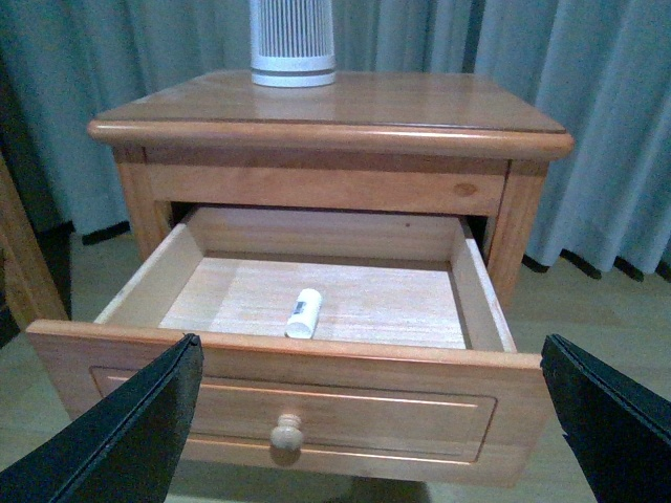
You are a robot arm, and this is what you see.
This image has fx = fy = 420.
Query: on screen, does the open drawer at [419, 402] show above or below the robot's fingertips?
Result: Below.
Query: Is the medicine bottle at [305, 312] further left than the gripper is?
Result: Yes.
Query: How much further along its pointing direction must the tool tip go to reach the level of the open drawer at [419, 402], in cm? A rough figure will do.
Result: ~13 centimetres.
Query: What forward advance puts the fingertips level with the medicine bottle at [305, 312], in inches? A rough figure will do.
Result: ~11 inches.
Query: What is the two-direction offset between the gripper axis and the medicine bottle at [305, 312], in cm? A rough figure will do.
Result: 4 centimetres to the left; 20 centimetres down.
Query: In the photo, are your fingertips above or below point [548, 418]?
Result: Above.
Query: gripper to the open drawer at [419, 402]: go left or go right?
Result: Right.
